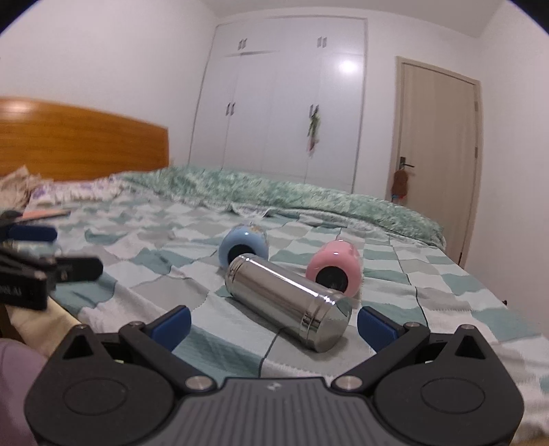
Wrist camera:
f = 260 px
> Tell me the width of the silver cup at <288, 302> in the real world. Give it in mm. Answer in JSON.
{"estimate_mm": 60}
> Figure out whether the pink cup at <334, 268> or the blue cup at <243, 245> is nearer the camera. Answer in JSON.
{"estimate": "pink cup"}
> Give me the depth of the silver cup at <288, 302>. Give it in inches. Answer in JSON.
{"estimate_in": 9.8}
